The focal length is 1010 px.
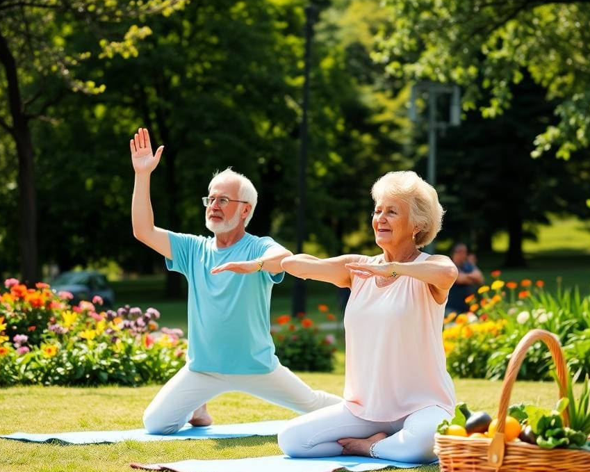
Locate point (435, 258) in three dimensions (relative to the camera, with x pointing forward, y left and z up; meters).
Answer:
(5.86, -0.82, -0.13)

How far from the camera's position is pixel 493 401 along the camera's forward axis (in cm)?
897

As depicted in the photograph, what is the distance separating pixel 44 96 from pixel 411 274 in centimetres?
2598

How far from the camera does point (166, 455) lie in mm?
6307

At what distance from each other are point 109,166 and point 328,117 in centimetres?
812

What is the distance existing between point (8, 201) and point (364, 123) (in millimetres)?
16956

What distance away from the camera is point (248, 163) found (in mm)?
32144

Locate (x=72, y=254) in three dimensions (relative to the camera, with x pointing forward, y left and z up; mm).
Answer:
(37129, 8204, -692)

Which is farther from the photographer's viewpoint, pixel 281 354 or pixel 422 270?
pixel 281 354

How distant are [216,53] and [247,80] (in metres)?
1.77

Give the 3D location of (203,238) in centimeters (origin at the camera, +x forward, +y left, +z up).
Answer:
(743, 68, -2)

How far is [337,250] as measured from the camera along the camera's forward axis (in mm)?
38652

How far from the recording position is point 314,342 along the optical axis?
1379 centimetres

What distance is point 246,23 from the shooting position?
33.3 m

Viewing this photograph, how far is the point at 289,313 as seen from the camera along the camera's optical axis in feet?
91.6

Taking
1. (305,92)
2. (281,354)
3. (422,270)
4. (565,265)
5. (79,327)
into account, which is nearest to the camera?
(422,270)

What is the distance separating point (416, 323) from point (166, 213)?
27.3 m

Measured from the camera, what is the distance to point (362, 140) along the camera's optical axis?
4375 centimetres

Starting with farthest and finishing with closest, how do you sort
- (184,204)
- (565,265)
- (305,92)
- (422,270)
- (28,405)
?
(565,265)
(184,204)
(305,92)
(28,405)
(422,270)

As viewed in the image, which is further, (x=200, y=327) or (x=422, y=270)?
(x=200, y=327)

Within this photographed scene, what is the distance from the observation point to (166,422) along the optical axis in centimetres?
713

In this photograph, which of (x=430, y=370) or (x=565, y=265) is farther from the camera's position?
(x=565, y=265)

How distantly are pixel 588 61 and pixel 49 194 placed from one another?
66.7 ft
